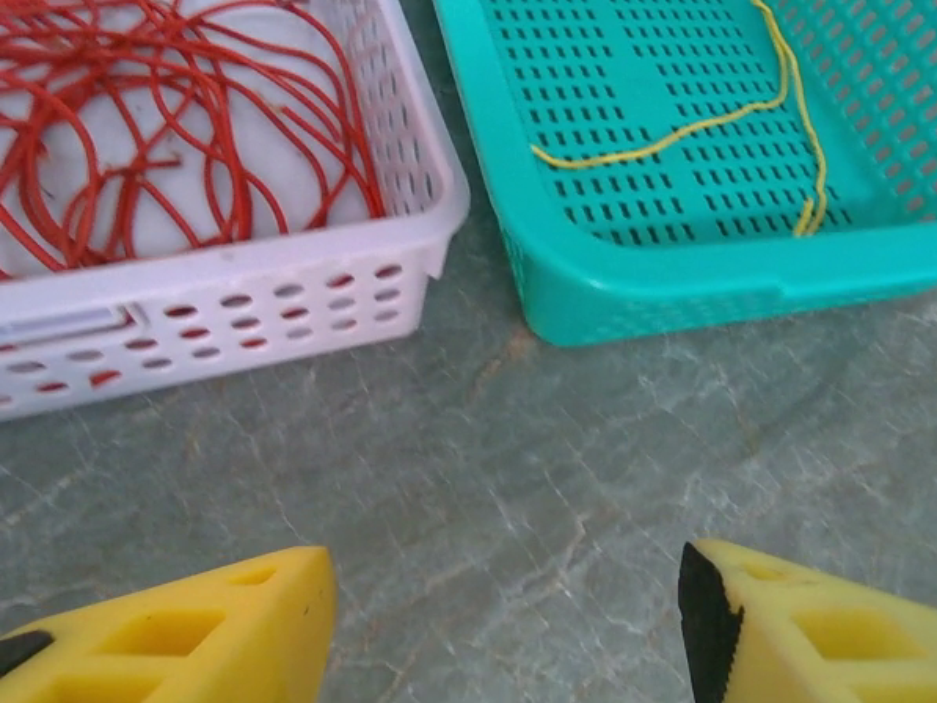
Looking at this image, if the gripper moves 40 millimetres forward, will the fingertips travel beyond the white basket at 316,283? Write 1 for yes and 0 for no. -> 0
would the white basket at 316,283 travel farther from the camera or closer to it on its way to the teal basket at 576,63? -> Farther.
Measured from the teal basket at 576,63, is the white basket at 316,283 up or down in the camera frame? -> Down.
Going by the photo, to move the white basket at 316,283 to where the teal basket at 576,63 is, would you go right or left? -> Right.
